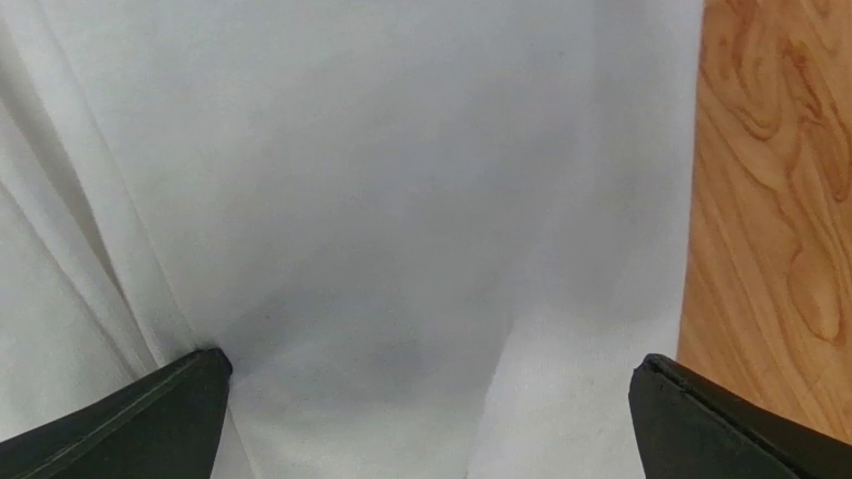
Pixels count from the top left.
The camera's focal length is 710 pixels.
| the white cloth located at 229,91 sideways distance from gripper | 3.5 cm left. |
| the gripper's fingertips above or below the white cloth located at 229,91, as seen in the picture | Below. |
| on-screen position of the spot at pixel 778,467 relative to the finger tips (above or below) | Below. |
